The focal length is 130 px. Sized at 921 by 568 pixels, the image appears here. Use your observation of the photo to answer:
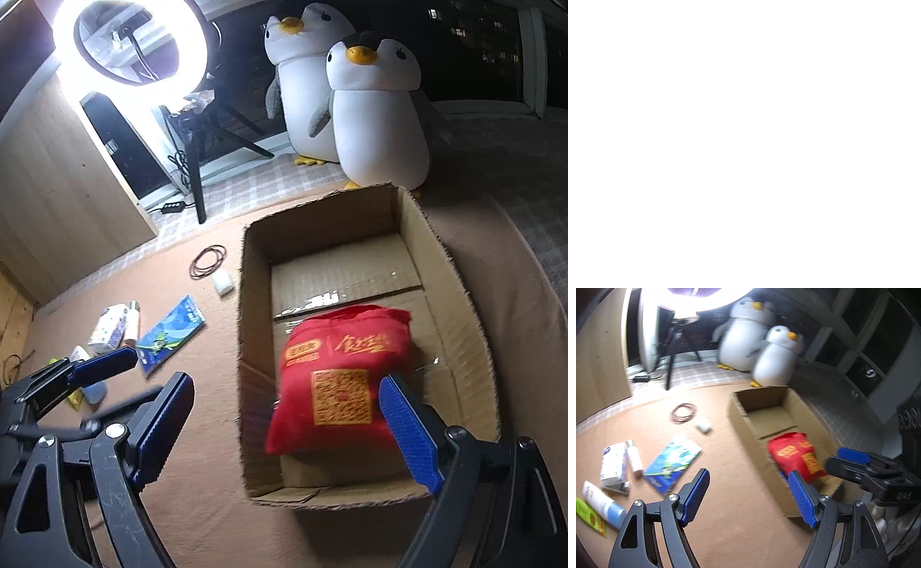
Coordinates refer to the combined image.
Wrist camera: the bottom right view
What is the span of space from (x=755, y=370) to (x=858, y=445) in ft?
1.611

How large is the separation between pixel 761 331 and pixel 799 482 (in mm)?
413

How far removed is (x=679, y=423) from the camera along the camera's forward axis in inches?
9.78

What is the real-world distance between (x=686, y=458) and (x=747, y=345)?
0.344 meters

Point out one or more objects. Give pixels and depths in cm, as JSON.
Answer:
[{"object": "blue booklet", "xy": [673, 460], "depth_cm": 20.1}, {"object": "brown mat", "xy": [716, 525], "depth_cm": 17.0}]

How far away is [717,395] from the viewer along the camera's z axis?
32.3 centimetres

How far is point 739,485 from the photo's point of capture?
0.218m

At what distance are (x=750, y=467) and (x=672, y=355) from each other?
33.3 centimetres

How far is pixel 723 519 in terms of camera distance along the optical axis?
17.8 cm

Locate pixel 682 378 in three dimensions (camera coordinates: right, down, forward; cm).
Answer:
(-19.8, -16.8, 33.3)

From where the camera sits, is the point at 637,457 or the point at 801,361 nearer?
the point at 637,457

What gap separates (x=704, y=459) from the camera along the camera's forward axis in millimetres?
226

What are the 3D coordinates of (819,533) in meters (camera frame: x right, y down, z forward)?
(0.032, 0.045, 0.042)

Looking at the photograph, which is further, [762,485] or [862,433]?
[862,433]

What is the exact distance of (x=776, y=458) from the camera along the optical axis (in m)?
0.220

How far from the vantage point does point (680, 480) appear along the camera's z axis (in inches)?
7.55

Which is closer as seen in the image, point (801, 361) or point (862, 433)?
point (862, 433)

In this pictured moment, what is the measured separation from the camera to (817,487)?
25.0cm
